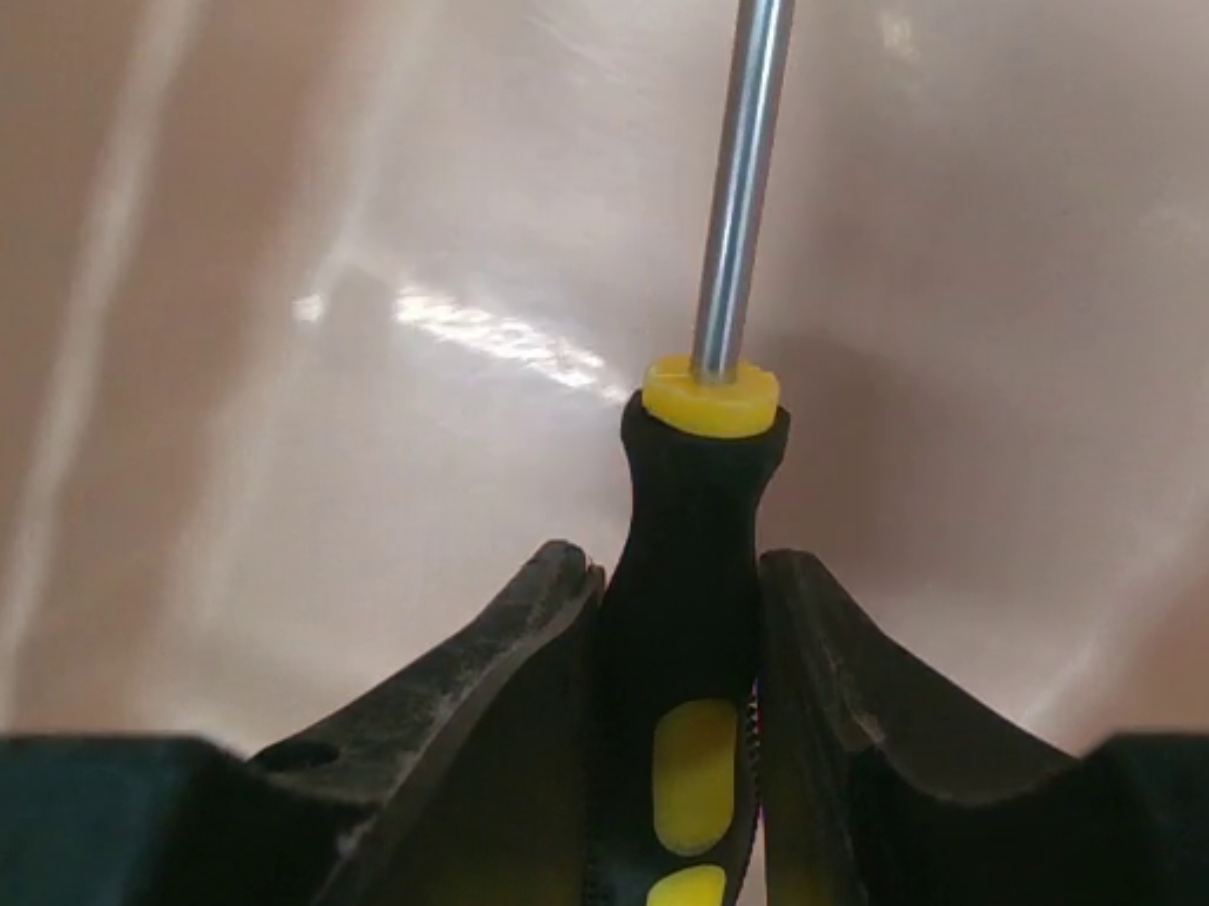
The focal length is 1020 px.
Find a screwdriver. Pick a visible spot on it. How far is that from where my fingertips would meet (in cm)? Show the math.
Where the fingertips would meet: at (680, 567), depth ≈ 14.9 cm
Screwdriver: at (673, 735), depth ≈ 12.4 cm
Ahead = object depth - fingertip depth = 12.4 - 14.9 = -2.5 cm
Right of the fingertips ≈ 0.0 cm
Down from the fingertips ≈ 1.8 cm
Total distance = sqrt(ahead^2 + right^2 + down^2) = sqrt((-2.5)^2 + 0.0^2 + 1.8^2) = 3.1 cm
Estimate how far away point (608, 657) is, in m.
0.12
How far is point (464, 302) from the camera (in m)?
0.17
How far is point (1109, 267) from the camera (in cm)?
16.3
